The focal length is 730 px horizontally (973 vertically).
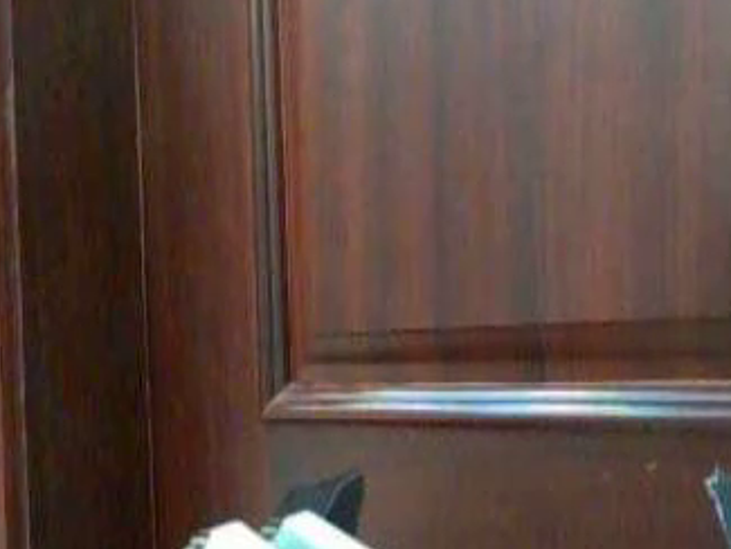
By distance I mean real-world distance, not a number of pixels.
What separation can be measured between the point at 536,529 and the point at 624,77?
0.210 m

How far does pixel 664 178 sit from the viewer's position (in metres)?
0.390

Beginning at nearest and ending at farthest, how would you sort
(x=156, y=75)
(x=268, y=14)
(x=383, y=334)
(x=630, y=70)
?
(x=630, y=70)
(x=383, y=334)
(x=268, y=14)
(x=156, y=75)

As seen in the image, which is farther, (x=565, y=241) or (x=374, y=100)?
(x=374, y=100)

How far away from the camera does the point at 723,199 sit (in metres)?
0.372

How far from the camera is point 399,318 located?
0.489m

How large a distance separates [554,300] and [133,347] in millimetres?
336

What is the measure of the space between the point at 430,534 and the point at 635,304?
17.5 cm

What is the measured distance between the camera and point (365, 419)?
1.639ft

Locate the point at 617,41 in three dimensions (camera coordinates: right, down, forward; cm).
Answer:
(14.6, -10.2, 40.4)

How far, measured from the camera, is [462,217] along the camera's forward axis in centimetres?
46.2

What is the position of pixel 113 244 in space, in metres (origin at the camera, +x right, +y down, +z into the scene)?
(-0.185, -0.018, 0.594)

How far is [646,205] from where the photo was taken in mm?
396

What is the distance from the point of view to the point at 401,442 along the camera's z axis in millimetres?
487

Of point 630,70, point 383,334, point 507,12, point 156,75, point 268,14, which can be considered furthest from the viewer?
point 156,75

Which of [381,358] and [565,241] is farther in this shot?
[381,358]

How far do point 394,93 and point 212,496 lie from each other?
26.5 centimetres

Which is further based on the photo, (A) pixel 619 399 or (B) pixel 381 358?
(B) pixel 381 358

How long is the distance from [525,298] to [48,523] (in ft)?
1.143

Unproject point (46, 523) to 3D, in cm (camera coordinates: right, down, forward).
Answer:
(-21.2, 12.6, 54.7)

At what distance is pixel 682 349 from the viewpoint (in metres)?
0.387

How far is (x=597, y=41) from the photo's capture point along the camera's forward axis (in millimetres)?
411

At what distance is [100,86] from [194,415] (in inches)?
7.79
